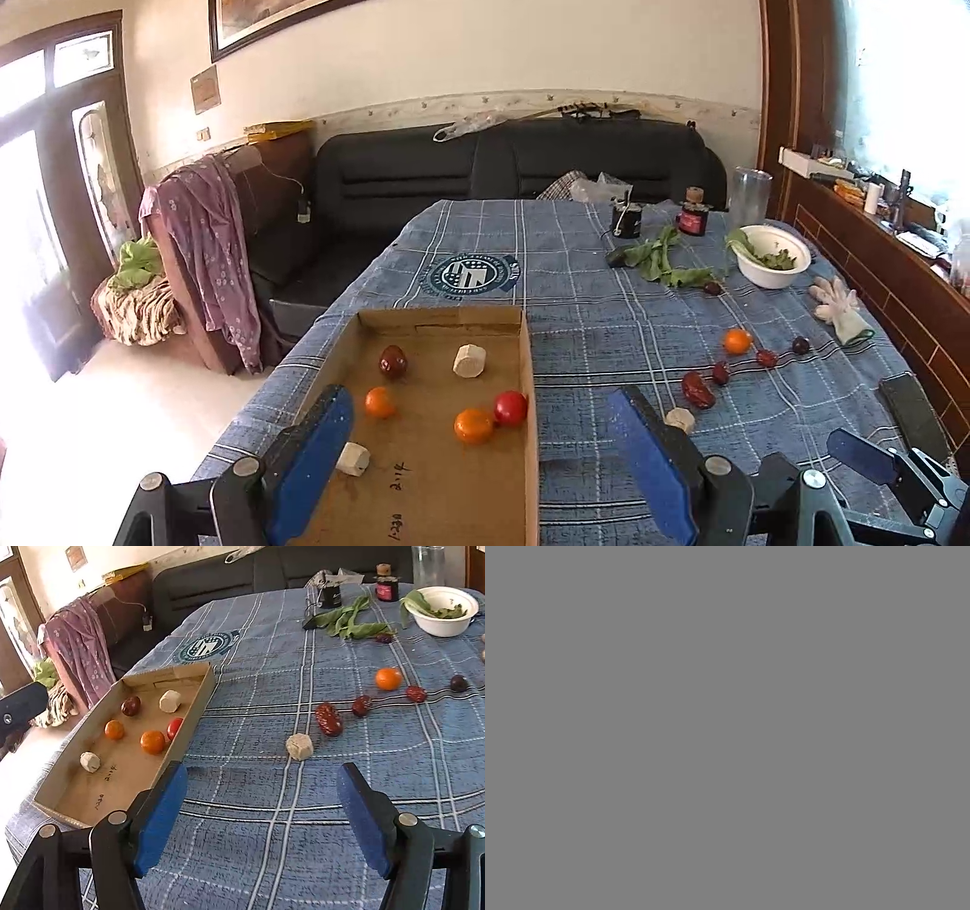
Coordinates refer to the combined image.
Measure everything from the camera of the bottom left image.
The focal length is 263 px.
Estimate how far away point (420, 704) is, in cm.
28.4
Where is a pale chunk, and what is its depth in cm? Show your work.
Position in the image: (299, 746)
Edge pixels: (294, 734), (305, 760)
Apparent size = √((305 - 294)² + (760 - 734)²) = 28 px
Real size ≈ 2.9 cm
Depth = focal length · real size / apparent size = 263 · 2.9 / 28 = 27.2 cm
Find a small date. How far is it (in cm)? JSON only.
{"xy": [362, 704], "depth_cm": 29.5}
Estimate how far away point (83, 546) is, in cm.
177.4
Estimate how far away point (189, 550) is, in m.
1.626
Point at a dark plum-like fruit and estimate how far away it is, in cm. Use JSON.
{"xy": [459, 683], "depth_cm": 27.5}
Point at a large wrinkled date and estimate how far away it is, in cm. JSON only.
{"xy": [328, 718], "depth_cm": 28.4}
